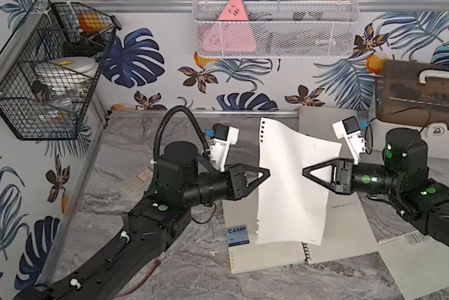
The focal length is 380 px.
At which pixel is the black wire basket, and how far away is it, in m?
(43, 84), 0.836 m
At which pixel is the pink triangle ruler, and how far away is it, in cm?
(221, 36), 89.2 cm
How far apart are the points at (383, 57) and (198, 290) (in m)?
0.821
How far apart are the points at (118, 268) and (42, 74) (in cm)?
53.0
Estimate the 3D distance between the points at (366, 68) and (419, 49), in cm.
15.5
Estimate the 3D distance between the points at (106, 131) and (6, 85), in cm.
47.5
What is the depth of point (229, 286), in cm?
88.6
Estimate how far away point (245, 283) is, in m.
0.892
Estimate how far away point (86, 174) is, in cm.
114.5
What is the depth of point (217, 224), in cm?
99.1
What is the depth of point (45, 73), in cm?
80.8
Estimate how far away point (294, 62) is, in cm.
112.7
